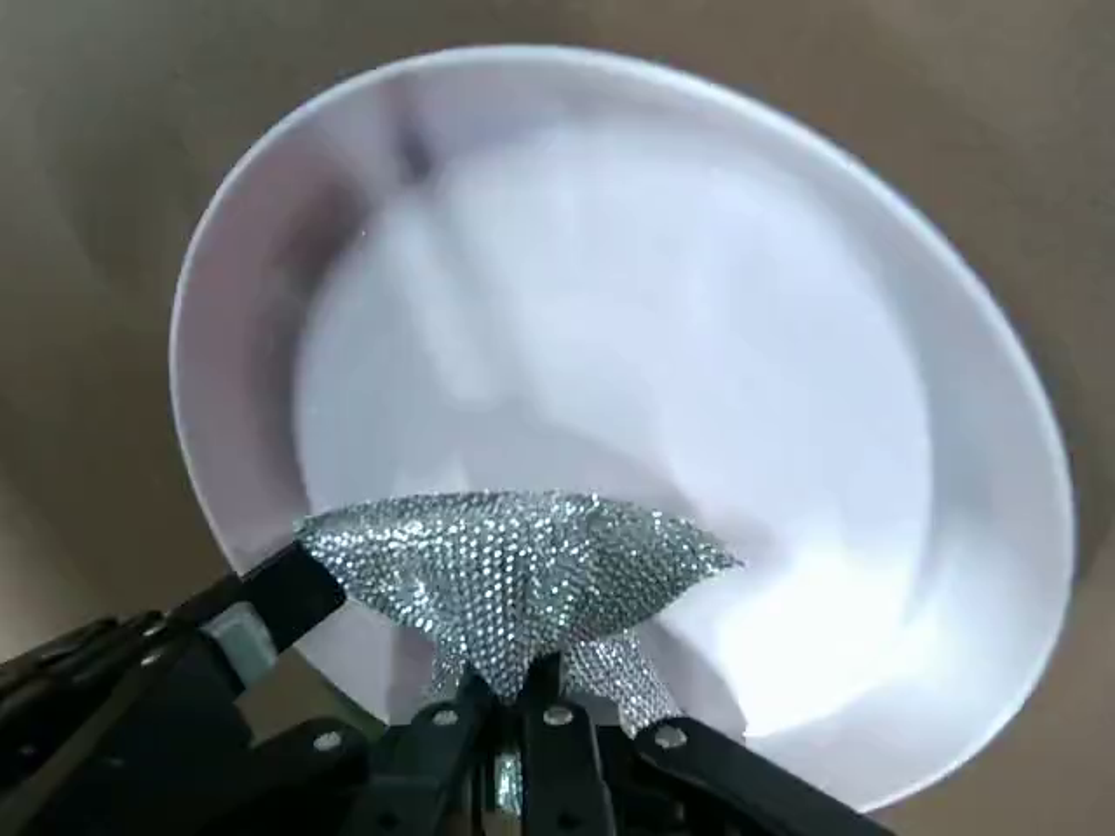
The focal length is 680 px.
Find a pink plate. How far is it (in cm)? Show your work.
Pixel: (696, 350)
Edge pixels: (200, 222), (1073, 557)
Size in pixels = sqrt((1073 - 200)^2 + (557 - 222)^2) = 935 px
True size: about 16.4 cm
Depth = focal length * true size / size in pixels = 680 * 16.4 / 935 = 11.9 cm
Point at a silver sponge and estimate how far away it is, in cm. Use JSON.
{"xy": [507, 566], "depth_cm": 12.3}
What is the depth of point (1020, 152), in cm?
9.8
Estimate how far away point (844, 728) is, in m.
0.15
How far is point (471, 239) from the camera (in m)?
0.14
